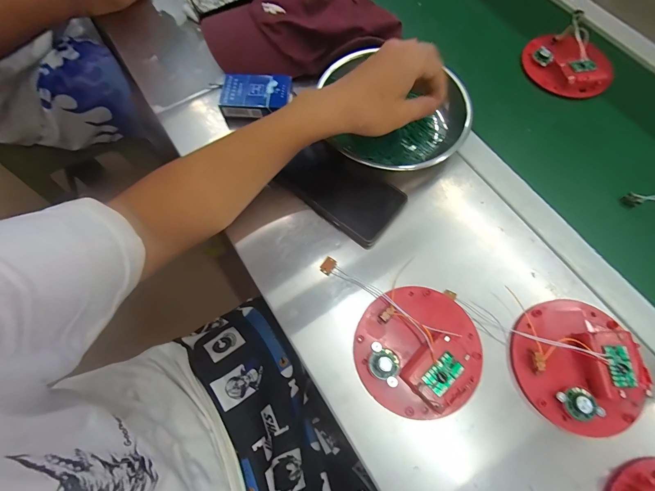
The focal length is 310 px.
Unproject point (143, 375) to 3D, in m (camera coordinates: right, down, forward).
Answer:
(-0.233, 0.164, 0.395)

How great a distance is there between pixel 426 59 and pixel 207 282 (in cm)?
40.5

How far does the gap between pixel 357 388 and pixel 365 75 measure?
0.298 m

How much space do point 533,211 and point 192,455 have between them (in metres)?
0.473

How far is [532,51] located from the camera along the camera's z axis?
0.465 meters

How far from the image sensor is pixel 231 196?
0.343m

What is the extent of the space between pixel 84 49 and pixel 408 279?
839 millimetres

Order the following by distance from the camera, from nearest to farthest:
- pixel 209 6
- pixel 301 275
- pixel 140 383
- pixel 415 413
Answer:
pixel 415 413, pixel 301 275, pixel 140 383, pixel 209 6

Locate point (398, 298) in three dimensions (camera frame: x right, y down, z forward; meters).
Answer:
(0.074, 0.055, 0.322)

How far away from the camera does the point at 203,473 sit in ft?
1.087

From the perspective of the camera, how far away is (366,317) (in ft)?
1.055

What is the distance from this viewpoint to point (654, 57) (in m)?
0.486

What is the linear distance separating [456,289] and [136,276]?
1.078ft

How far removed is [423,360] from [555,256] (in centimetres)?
20.1

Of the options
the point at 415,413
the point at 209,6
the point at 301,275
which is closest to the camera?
the point at 415,413

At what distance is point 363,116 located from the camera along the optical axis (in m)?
0.299

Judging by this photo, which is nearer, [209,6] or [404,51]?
[404,51]

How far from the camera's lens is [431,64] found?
0.312 meters

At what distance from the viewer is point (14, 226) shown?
9.42 inches

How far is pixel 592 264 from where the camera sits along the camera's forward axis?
1.145ft

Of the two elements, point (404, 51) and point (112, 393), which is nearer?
point (404, 51)

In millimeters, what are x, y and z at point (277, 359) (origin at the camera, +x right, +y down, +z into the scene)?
(-69, 158, 432)
